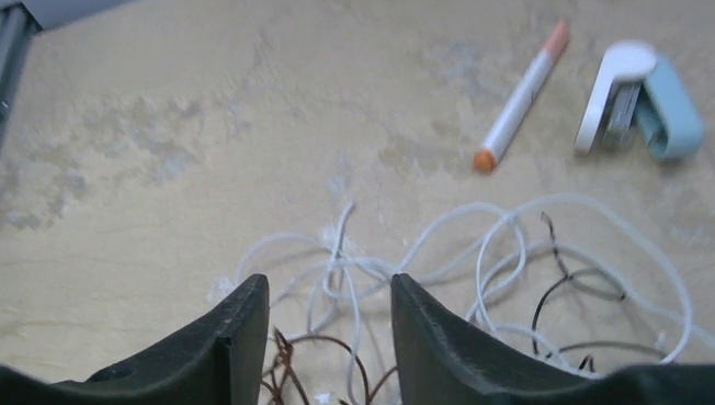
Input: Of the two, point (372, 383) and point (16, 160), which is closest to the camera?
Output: point (372, 383)
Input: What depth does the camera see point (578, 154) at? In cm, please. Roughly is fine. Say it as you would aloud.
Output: twenty-seven centimetres
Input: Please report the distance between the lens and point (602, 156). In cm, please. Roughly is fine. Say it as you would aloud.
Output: twenty-seven centimetres
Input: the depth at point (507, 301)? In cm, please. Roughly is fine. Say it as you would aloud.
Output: twenty-three centimetres
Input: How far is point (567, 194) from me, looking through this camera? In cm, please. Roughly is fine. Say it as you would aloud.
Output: twenty-six centimetres
